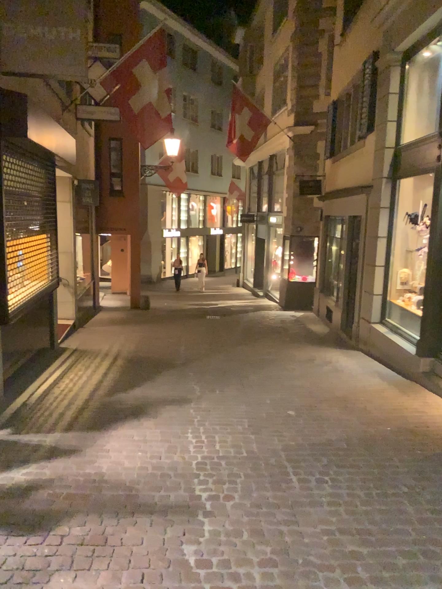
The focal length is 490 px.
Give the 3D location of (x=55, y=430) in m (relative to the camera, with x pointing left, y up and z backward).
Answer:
(1.42, -1.23, -4.22)

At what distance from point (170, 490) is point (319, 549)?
3.46ft

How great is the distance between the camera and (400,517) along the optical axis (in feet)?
9.81

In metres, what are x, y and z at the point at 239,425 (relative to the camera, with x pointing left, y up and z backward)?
(-0.18, -1.26, -4.50)

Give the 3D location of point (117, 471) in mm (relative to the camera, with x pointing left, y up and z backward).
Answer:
(727, -1300, -3465)

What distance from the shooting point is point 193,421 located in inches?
180

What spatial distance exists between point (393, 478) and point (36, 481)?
248 cm

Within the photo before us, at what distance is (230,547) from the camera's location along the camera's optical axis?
2641 millimetres

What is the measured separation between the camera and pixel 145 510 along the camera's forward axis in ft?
9.72

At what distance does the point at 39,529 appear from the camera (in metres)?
2.73

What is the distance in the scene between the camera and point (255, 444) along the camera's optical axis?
4086mm

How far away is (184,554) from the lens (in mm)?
2564

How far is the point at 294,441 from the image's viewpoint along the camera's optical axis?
13.6ft

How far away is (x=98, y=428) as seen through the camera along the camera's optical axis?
4.31 meters
